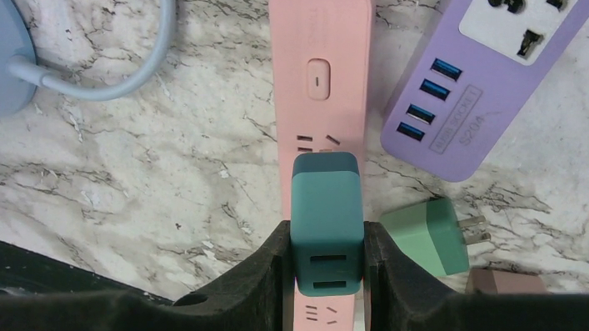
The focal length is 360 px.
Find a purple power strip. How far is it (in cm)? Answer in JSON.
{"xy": [443, 143], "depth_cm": 16.6}
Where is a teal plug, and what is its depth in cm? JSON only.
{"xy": [325, 195], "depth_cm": 13.2}
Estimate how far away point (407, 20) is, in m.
0.169
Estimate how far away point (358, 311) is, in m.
0.282
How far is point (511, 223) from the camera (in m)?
0.218
